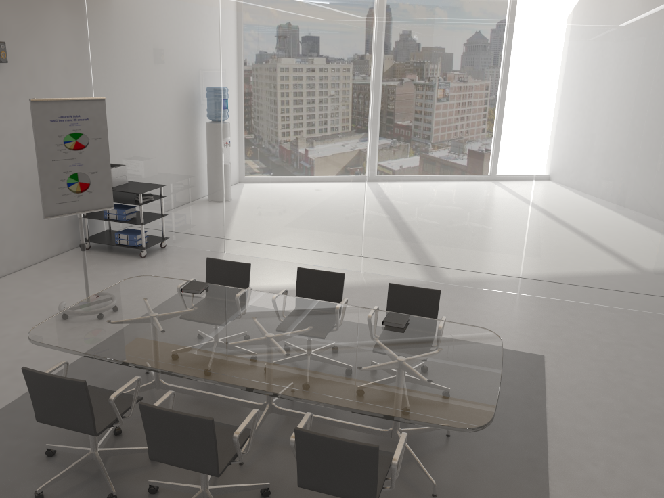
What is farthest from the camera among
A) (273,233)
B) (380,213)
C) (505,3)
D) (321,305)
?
(273,233)

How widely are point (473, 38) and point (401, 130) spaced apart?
1.23 m

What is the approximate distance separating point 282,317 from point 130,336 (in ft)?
3.41

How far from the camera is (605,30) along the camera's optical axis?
5906 mm

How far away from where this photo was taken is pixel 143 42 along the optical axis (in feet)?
24.6

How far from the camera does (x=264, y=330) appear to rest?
13.5ft

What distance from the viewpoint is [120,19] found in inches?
295

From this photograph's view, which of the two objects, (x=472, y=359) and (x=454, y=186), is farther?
(x=454, y=186)

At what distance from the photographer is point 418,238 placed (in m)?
7.09

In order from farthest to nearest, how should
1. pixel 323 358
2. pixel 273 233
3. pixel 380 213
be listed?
pixel 273 233 > pixel 380 213 > pixel 323 358

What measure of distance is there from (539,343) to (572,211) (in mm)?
1642

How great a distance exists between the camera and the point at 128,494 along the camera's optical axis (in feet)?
11.7

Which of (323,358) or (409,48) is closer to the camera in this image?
(323,358)

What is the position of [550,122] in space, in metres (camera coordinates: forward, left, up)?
(6.30, -2.30, 1.33)

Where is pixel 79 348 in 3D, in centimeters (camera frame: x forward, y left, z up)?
(377, 158, -63)

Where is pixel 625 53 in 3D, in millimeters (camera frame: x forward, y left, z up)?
(5906, -2895, 1931)

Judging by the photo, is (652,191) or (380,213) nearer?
(652,191)

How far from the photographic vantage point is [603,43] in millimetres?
5945

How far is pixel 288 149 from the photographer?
729 centimetres

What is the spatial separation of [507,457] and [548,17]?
14.3ft

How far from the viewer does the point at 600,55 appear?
5.98m

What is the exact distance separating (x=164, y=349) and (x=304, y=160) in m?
3.92

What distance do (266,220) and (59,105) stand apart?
2950 mm
